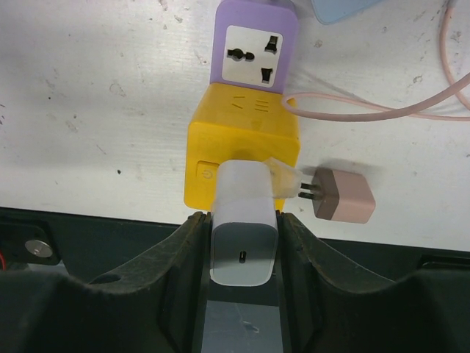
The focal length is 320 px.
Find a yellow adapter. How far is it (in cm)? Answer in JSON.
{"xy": [243, 128], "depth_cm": 16.3}
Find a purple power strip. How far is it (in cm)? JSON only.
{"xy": [265, 15], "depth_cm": 18.2}
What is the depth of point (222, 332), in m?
0.47
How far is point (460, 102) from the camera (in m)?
0.24
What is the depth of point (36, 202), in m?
0.33
